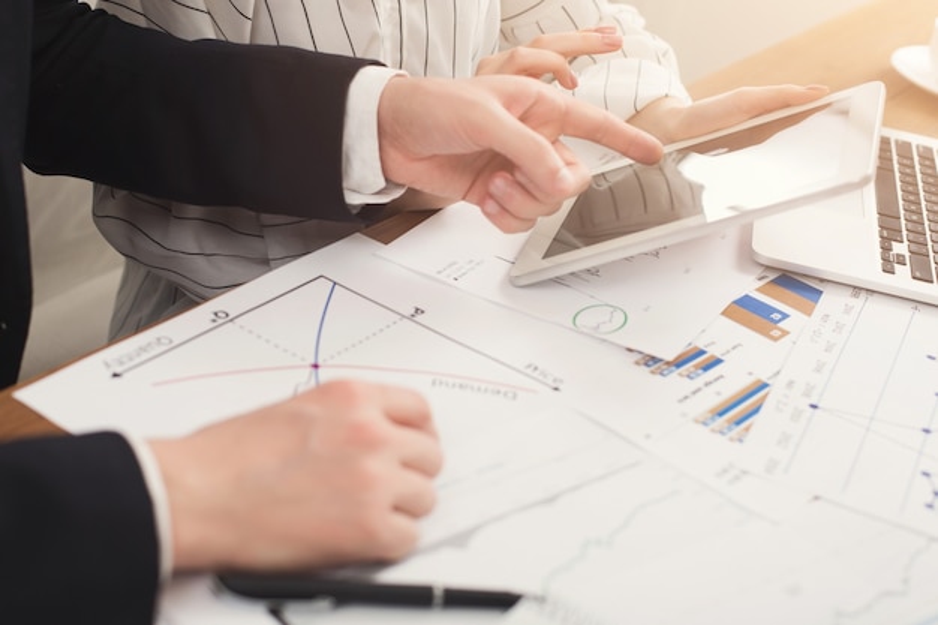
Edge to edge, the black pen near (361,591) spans 0.01 metres.
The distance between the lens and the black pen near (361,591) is 0.62 metres.
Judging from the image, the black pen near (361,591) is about 0.13 metres long.
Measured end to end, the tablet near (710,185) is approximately 0.24 metres.
